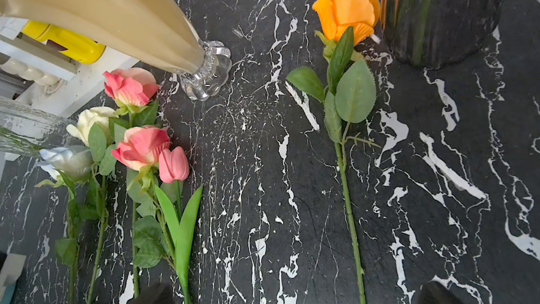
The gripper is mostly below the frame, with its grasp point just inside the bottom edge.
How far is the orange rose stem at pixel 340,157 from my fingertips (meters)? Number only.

0.196

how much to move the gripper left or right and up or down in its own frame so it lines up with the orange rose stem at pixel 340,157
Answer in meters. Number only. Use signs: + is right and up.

0.045, -0.051

